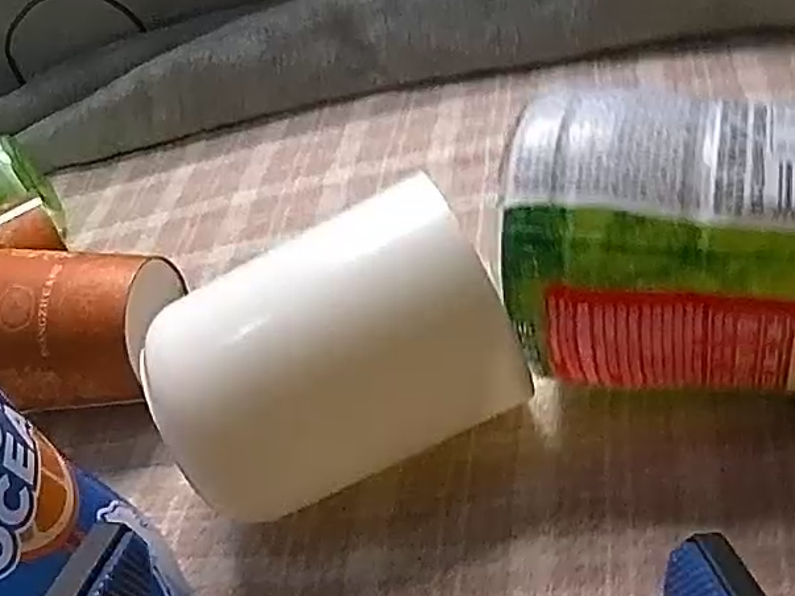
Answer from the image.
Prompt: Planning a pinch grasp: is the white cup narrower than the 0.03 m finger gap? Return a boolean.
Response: false

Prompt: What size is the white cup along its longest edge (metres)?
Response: 0.093 m

